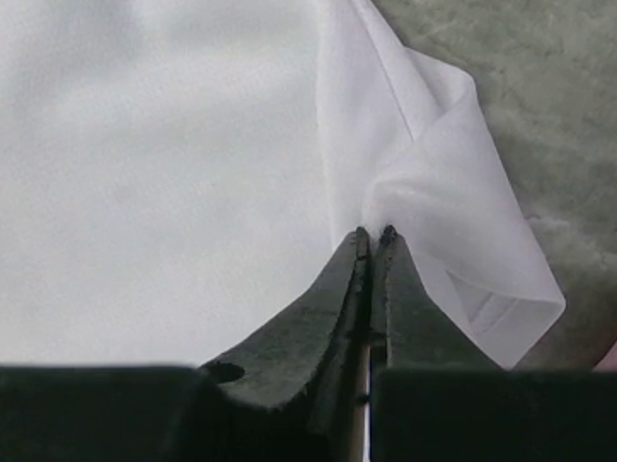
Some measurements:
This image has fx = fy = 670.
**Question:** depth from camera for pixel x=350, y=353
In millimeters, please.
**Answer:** around 84 mm

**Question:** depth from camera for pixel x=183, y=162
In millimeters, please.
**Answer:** around 166 mm

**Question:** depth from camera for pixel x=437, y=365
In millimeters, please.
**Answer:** around 77 mm

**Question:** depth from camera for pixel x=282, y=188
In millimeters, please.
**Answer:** around 166 mm

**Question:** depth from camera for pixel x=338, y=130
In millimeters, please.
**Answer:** around 154 mm

